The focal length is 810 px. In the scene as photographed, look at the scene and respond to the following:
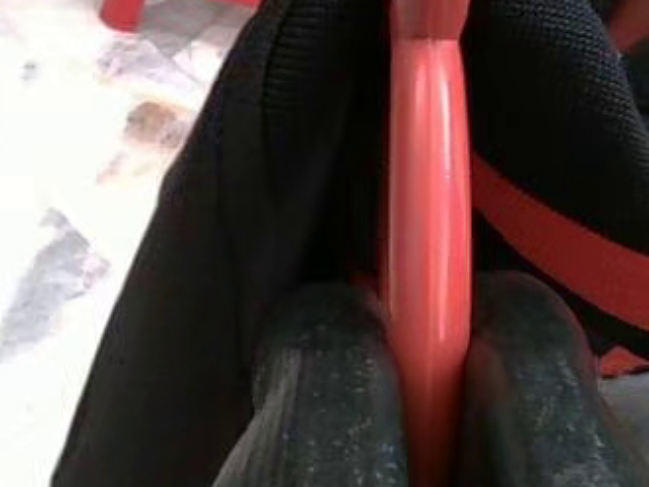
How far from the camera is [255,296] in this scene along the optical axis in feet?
0.36

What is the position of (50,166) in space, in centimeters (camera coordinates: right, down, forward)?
(-36.5, -10.3, 108.1)

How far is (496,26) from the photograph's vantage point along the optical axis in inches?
3.75

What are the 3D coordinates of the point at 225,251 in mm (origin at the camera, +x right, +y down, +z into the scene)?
(-13, 1, 108)

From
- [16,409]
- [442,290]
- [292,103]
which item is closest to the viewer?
[442,290]

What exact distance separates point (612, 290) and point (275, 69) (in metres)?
0.06

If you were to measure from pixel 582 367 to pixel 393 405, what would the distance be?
0.059 feet

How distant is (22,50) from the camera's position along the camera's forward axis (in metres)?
1.20

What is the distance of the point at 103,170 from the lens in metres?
1.10

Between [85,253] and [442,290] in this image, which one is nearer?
[442,290]

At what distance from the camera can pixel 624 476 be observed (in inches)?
2.34

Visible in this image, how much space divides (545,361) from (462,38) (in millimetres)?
44

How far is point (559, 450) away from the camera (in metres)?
0.06

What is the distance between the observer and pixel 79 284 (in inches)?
38.64

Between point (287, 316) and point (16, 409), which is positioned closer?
point (287, 316)

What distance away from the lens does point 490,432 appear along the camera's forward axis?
66 millimetres

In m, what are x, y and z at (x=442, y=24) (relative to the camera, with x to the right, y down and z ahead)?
(0.012, -0.022, 0.082)

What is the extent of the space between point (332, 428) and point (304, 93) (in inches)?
1.89

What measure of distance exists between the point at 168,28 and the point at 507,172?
129.0 cm

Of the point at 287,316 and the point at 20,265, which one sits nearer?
the point at 287,316

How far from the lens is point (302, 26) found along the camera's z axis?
3.76 inches

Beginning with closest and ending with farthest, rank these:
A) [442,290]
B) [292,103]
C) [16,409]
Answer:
[442,290] < [292,103] < [16,409]

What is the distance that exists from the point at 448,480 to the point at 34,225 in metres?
1.01
